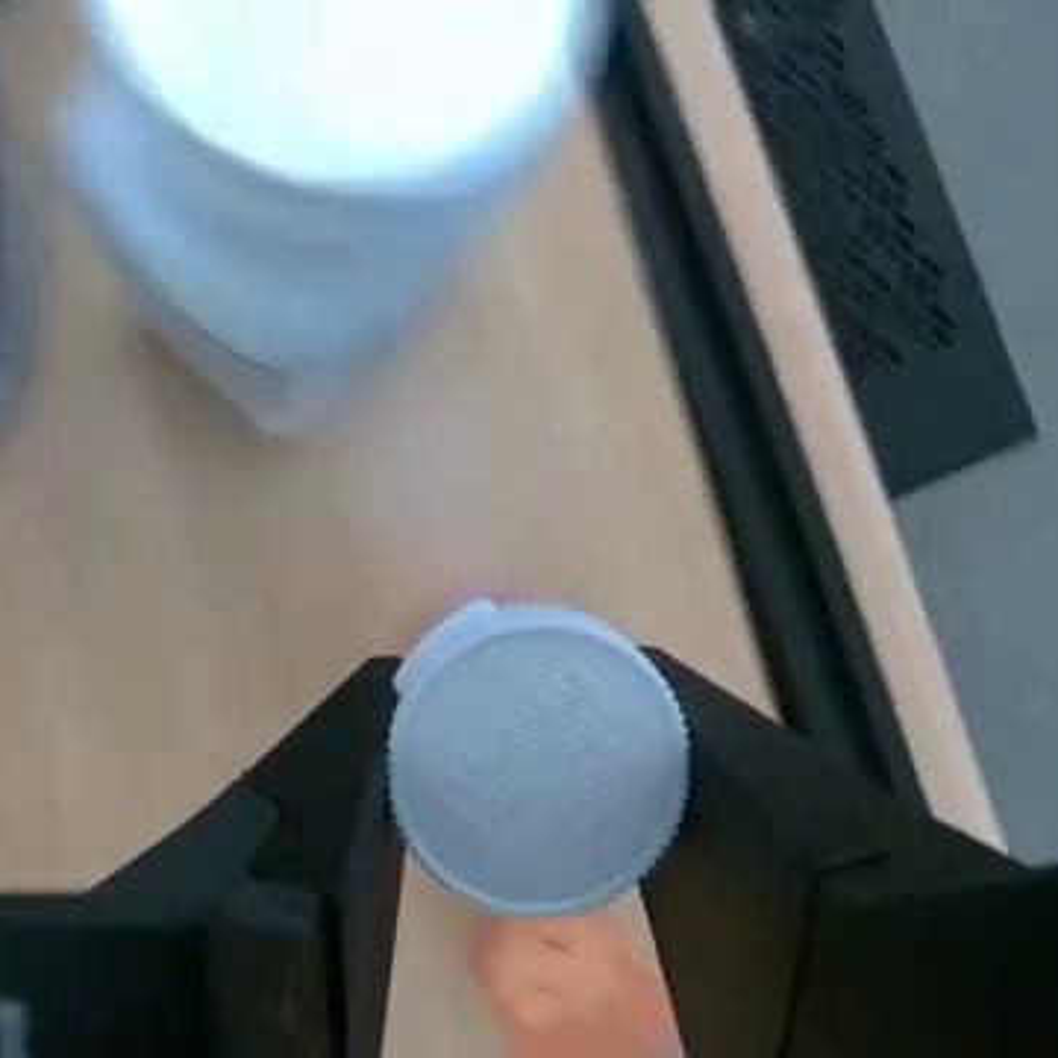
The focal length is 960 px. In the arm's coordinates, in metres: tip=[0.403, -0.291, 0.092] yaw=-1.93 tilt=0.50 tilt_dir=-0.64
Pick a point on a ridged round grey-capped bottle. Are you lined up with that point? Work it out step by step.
Ridged round grey-capped bottle: pixel (536, 762)
Where the gripper would land: (497, 694)
Offset right in the picture ≈ -0.003 m
Offset up in the picture ≈ -0.006 m
Picture right, in the arm's axes = (cos(yaw), sin(yaw)) = (cos(-1.93), sin(-1.93)) = (-0.352, -0.936)
Picture up, in the arm's axes = (-sin(yaw), cos(yaw)) = (0.936, -0.352)
Move = offset right × picture right + offset up × picture up = -0.003 × (-0.352, -0.936) + (-0.006) × (0.936, -0.352) = (-0.005, 0.005) m
Goal = tip + move = (0.403, -0.291) + (-0.005, 0.005) = (0.398, -0.286) m
Length of the move = √((-0.005)² + 0.005²) = 0.007 m
Lined up (within 0.02 m)? 0.007 < 0.02, so yes
